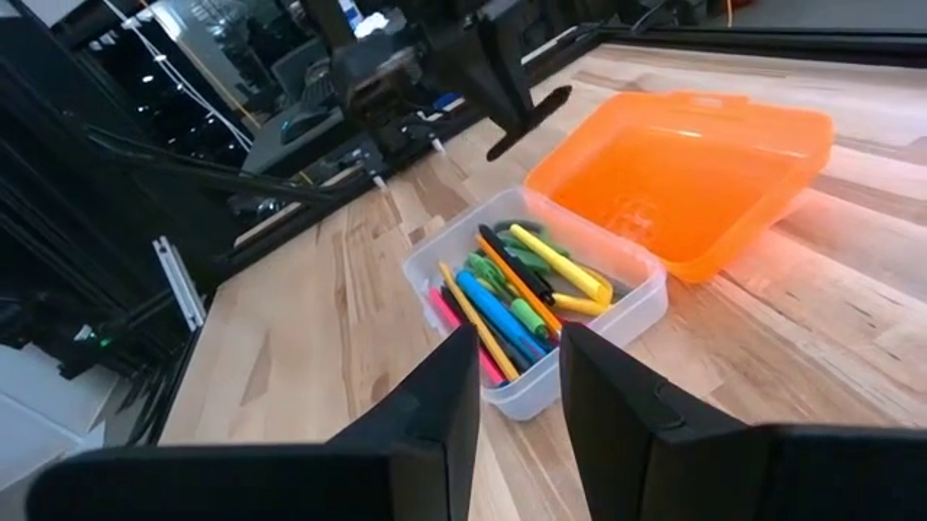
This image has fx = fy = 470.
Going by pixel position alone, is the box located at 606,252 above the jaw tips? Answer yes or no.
Yes.
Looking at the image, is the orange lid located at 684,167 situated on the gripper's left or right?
right
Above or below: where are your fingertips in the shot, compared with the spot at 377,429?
Above.
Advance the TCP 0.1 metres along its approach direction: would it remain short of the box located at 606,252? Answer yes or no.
Yes.
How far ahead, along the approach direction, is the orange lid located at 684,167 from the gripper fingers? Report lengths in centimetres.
28.0
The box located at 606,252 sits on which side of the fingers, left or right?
right
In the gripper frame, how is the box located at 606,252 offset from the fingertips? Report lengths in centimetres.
right 8.0; down 5.2; forward 21.0
